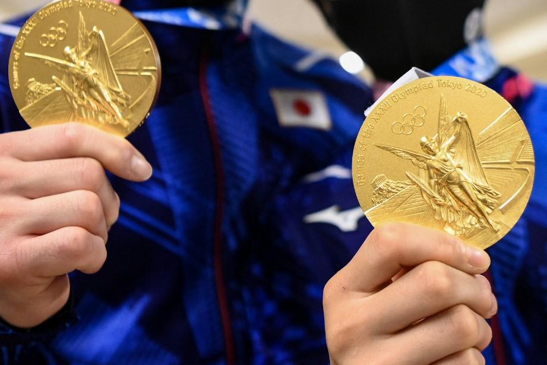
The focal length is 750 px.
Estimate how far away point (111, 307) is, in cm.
45.1
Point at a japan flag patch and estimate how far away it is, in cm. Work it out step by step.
Position in the image: (301, 108)
Edges: (270, 97), (331, 119)
Size in pixels = sqrt((331 - 270)^2 + (119 - 97)^2) = 65 px
Actual size ≈ 5.2 cm
Depth = focal length * actual size / size in pixels = 750 * 5.2 / 65 = 60.0 cm
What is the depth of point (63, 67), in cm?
37.5
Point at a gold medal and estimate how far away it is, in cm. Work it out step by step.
Position in the image: (445, 160)
Edges: (357, 139), (532, 181)
Size in pixels = sqrt((532 - 357)^2 + (181 - 139)^2) = 180 px
Actual size ≈ 8.3 cm
Depth = focal length * actual size / size in pixels = 750 * 8.3 / 180 = 34.6 cm
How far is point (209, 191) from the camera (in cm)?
48.9
